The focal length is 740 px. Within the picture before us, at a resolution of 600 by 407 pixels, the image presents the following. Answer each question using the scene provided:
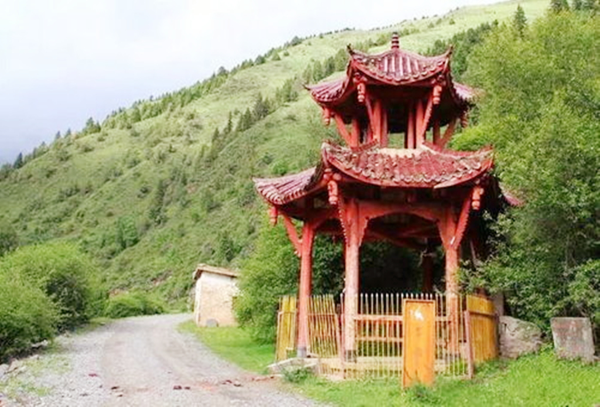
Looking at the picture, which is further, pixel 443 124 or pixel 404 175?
pixel 443 124

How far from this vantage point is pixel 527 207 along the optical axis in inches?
605

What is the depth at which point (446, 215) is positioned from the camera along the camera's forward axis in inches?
654

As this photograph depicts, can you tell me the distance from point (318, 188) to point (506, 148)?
5.56 metres

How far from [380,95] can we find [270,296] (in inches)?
413

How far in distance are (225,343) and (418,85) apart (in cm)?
1656

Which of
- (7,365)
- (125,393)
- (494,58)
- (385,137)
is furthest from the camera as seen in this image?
(494,58)

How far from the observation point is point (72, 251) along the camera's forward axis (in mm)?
40188

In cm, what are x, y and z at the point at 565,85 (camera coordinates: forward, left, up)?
(2188, -788, 351)

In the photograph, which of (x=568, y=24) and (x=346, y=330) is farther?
(x=568, y=24)

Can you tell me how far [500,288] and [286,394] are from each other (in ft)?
17.2

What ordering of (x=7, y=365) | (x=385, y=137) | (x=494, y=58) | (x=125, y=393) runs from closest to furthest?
(x=125, y=393), (x=385, y=137), (x=7, y=365), (x=494, y=58)

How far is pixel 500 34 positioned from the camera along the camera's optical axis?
3033cm

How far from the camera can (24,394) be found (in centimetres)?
1546

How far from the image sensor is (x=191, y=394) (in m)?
14.9

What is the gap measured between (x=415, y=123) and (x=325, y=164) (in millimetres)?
3886

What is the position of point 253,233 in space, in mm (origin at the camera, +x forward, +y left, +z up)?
(67250, 4248, -2779)

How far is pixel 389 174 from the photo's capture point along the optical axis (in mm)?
15773

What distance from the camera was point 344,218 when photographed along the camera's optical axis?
53.3 ft

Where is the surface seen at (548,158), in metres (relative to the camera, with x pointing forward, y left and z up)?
(15.13, -5.09, 0.93)

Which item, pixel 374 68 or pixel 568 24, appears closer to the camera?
pixel 374 68

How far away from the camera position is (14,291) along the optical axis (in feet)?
88.3

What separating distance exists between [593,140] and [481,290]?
15.9 ft
